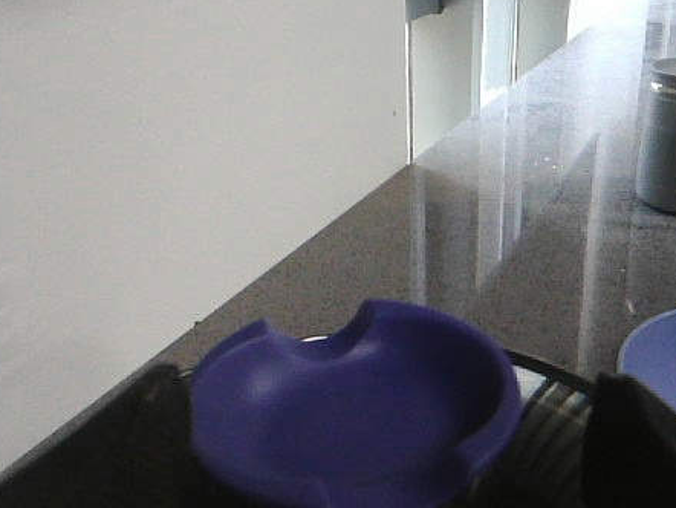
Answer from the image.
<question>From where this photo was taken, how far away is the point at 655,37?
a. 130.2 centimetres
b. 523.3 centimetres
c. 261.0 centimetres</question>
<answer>a. 130.2 centimetres</answer>
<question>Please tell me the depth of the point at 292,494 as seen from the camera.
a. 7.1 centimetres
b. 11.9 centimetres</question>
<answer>b. 11.9 centimetres</answer>
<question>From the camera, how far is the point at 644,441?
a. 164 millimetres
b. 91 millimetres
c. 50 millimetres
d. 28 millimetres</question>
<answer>b. 91 millimetres</answer>
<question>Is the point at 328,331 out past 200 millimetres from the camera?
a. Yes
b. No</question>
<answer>a. Yes</answer>
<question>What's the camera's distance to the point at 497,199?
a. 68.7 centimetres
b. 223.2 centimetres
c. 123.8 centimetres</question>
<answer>a. 68.7 centimetres</answer>
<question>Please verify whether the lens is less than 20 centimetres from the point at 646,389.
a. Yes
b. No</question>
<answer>a. Yes</answer>
